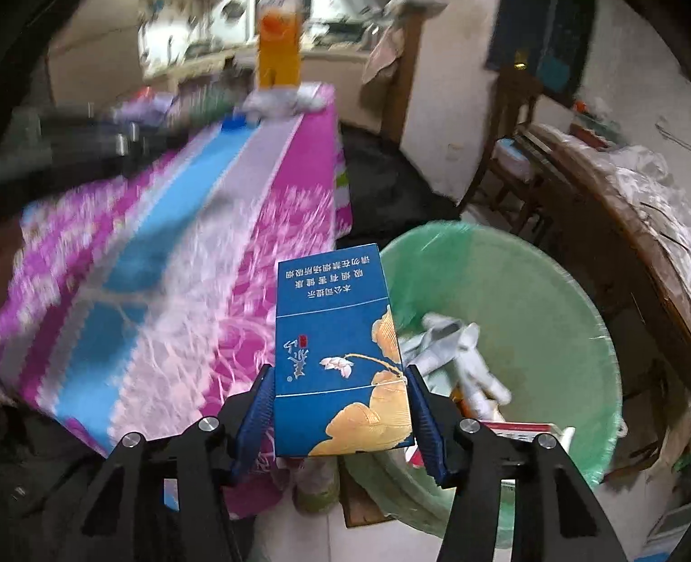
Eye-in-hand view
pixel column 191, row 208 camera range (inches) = 8.9
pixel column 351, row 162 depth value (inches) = 50.5
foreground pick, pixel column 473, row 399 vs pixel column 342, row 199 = pixel column 473, row 399
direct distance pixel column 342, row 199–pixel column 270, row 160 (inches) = 21.8
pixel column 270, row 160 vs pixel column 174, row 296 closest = pixel column 174, row 296
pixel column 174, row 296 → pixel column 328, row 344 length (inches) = 4.8
